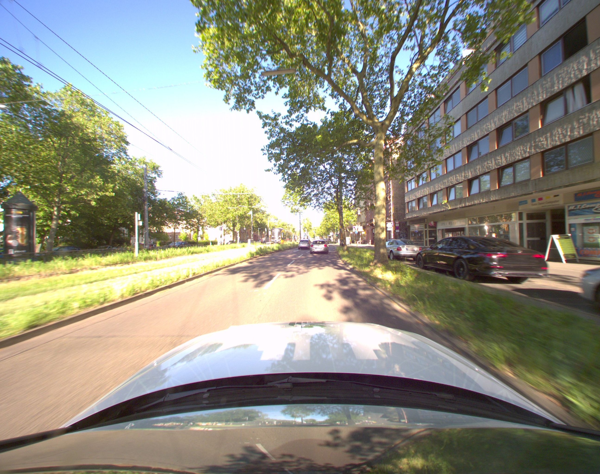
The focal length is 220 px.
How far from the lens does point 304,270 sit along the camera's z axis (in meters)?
10.8

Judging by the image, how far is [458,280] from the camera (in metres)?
6.15

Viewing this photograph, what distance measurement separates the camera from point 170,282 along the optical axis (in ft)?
24.1

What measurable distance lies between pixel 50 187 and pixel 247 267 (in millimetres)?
25946

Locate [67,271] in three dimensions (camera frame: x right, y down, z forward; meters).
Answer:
(-10.98, 1.64, 10.42)

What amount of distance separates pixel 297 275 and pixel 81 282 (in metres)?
7.47

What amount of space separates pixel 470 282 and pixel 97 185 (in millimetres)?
27404

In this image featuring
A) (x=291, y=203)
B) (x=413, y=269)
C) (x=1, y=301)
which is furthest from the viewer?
(x=291, y=203)

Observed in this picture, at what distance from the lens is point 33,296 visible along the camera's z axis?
5886 millimetres

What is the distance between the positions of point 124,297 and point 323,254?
56.7 feet

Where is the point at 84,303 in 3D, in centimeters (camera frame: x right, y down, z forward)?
(-454, 139, 464)

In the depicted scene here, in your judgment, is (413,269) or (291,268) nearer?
(413,269)

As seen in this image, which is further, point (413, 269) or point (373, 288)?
point (413, 269)

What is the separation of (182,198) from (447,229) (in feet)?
136

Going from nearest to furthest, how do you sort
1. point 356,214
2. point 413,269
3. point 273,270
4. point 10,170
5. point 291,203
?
point 413,269, point 273,270, point 10,170, point 291,203, point 356,214

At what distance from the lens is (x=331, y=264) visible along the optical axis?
13.3 meters

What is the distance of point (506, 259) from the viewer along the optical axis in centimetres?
626

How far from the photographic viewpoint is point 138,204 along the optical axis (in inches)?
1245

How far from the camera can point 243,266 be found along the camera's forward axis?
1252 centimetres

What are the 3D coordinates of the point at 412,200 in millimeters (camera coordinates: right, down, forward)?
(14012, -4483, 29155)

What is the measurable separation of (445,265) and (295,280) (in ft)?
19.9

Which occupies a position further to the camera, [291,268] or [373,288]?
[291,268]

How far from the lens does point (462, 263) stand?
7.23 meters
